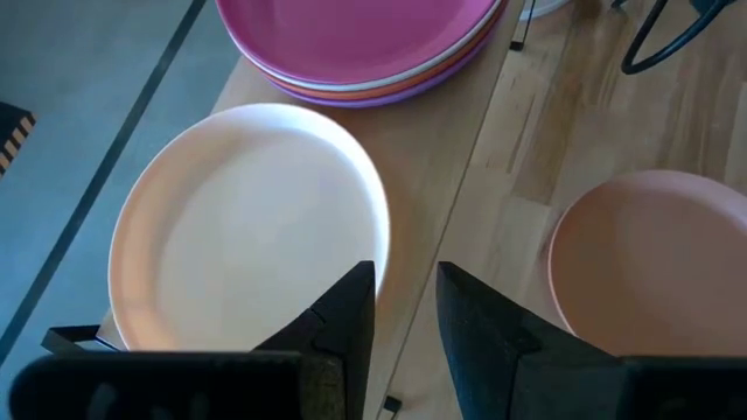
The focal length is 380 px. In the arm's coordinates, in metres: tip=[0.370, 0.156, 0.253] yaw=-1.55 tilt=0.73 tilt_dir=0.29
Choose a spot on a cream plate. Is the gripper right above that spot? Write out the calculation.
Cream plate: at (252, 228)
Going straight down, the gripper lands at: (452, 328)
Offset right in the picture ≈ -0.120 m
Offset up in the picture ≈ 0.057 m
Picture right, in the arm's axes = (cos(yaw), sin(yaw)) = (cos(-1.55), sin(-1.55)) = (0.021, -1.000)
Picture up, in the arm's axes = (-sin(yaw), cos(yaw)) = (1.000, 0.021)
Move = offset right · picture right + offset up · picture up = -0.120 · (0.021, -1.000) + 0.057 · (1.000, 0.021) = (0.054, 0.121) m
Goal = tip + move = (0.370, 0.156) + (0.054, 0.121) = (0.424, 0.277) m
Distance to move = √(0.054² + 0.121²) = 0.133 m
Lined up (within 0.02 m)? 0.133 ≥ 0.02, so no
